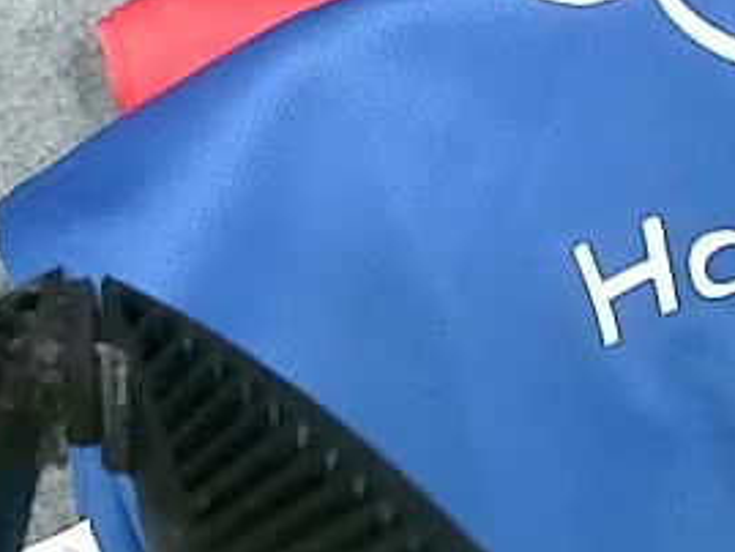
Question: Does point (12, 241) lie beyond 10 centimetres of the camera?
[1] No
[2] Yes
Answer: [2] Yes

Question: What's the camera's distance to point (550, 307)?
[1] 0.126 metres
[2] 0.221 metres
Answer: [2] 0.221 metres

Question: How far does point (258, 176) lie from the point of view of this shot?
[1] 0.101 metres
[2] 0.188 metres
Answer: [2] 0.188 metres

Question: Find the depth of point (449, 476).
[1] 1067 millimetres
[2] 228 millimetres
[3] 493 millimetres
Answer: [2] 228 millimetres

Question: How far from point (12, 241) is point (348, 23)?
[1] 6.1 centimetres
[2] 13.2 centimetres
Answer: [1] 6.1 centimetres

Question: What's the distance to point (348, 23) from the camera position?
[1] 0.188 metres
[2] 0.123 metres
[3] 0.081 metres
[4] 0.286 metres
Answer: [1] 0.188 metres

